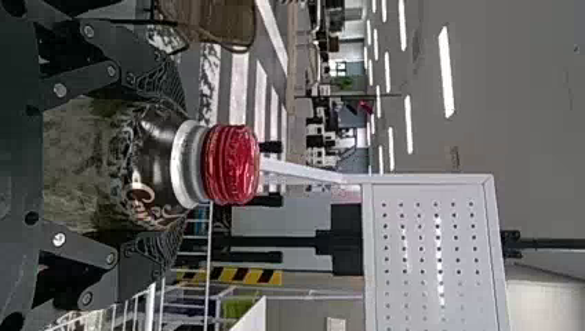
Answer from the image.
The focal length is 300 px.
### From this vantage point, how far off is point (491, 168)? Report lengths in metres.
3.011 m

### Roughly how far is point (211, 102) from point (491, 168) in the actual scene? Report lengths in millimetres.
2888 mm

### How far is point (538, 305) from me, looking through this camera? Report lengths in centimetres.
178.7 cm

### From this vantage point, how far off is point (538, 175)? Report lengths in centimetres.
234.4 cm

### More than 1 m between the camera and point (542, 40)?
yes

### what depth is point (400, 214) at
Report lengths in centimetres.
44.3 cm

